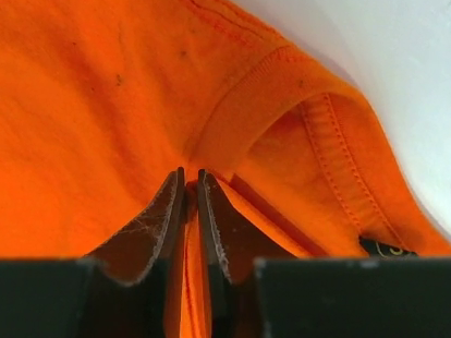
Question: Side offset from my fingertips to the orange cloth seen at [44, 63]? Roughly is fine.
Answer: Left by 57 mm.

Question: Along the line the hand is pointing, how far ahead of the fingertips does the orange cloth seen at [44, 63] lie? Roughly is fine.
Answer: 43 mm.

